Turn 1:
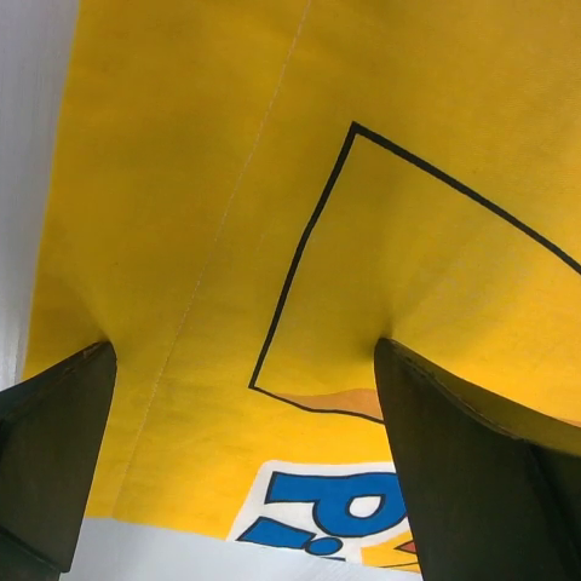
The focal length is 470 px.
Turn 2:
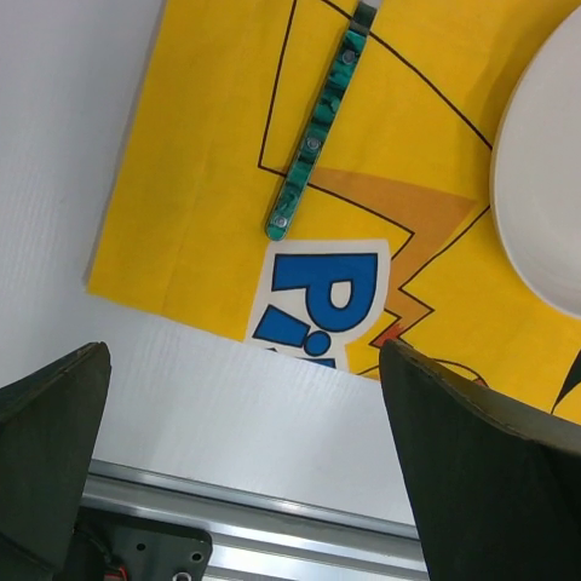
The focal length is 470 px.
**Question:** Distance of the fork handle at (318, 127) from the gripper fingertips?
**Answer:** 0.156 meters

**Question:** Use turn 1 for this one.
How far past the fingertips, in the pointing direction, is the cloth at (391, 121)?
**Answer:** 0.014 meters

